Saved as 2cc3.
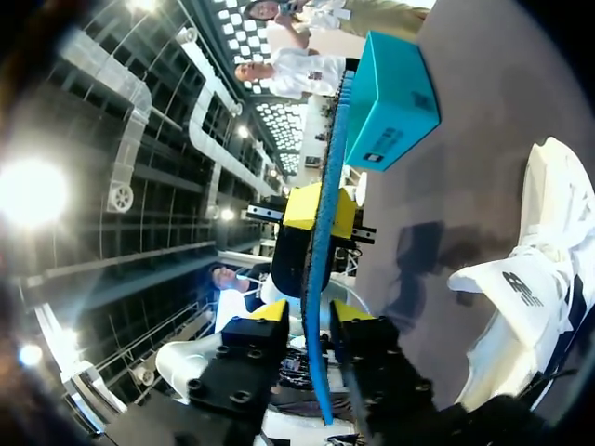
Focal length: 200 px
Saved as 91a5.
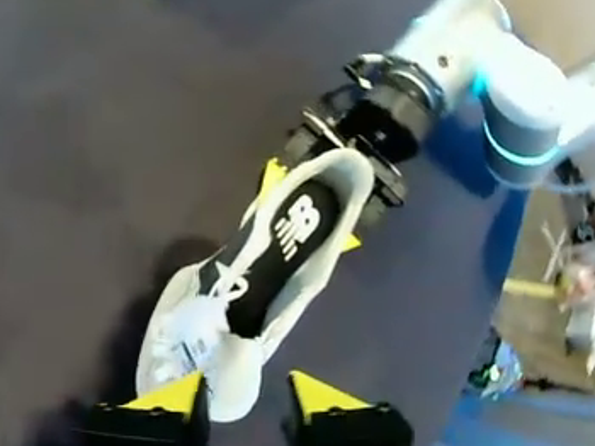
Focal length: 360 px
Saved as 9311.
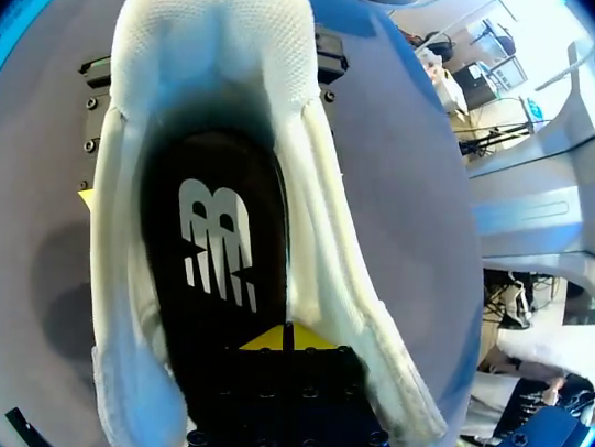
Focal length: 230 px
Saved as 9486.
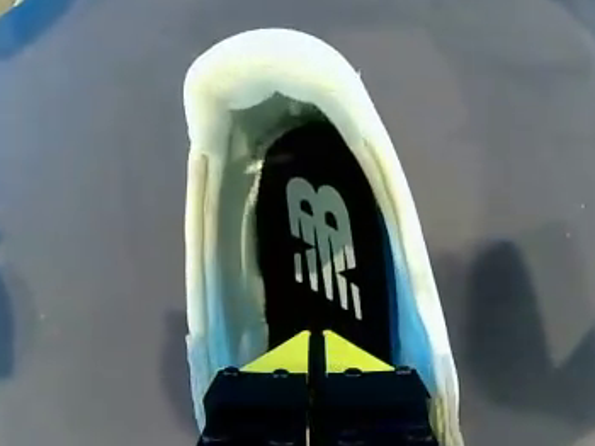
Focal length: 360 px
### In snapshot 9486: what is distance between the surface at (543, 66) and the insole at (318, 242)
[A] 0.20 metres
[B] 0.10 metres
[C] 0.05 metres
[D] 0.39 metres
A

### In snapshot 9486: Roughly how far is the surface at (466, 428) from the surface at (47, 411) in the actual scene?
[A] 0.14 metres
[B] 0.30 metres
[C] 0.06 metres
B

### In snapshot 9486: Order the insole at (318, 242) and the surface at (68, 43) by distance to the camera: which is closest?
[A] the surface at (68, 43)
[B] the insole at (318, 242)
B

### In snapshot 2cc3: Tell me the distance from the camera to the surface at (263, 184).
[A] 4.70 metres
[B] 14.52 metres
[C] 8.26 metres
C

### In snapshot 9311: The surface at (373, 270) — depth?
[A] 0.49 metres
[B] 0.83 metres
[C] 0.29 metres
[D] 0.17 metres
D

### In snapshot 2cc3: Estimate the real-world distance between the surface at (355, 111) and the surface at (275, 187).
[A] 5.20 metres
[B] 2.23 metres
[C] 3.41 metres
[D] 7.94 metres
D

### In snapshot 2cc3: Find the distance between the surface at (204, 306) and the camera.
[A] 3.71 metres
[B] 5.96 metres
B

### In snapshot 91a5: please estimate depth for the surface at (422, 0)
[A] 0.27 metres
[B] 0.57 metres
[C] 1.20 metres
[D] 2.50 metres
B

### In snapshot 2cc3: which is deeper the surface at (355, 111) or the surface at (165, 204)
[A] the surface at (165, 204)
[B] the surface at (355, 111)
A

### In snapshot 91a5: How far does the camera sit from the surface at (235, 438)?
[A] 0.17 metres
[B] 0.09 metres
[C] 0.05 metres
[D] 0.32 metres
D

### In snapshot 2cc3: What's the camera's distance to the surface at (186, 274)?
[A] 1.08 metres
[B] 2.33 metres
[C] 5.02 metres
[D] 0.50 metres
C

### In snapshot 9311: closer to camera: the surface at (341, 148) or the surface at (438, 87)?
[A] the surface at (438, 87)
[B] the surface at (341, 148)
B

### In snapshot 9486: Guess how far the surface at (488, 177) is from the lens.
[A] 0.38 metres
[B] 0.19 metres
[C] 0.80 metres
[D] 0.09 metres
B

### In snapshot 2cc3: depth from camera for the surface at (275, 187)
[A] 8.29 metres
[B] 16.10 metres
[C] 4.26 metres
A

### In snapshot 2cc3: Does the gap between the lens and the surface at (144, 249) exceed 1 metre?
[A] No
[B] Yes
B

